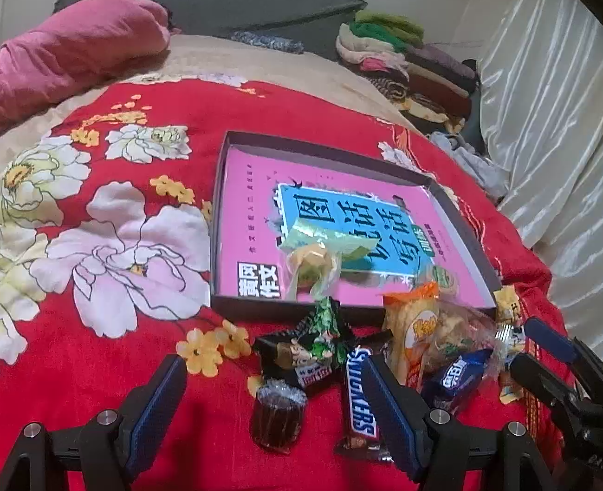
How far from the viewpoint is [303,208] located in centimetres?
28.9

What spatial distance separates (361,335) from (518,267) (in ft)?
1.122

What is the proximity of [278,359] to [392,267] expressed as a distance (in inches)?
6.42

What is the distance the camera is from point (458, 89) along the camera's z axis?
58.83 inches

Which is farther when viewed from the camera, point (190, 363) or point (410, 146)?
point (410, 146)

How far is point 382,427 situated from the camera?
81mm

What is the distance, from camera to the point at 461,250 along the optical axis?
33.0cm

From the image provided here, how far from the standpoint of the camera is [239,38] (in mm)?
1395

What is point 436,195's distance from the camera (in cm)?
38.9

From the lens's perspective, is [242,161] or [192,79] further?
[192,79]

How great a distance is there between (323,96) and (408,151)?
0.977 feet

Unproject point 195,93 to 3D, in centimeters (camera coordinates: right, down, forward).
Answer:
(-17.9, -27.6, 43.4)

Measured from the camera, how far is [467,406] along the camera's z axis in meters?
0.190

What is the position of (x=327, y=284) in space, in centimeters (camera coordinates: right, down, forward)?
(1.9, 2.7, 20.1)

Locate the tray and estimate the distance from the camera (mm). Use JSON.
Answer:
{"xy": [463, 229], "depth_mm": 337}

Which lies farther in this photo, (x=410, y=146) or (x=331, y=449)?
(x=410, y=146)

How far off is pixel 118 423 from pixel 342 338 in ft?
0.434

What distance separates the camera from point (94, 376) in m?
0.116
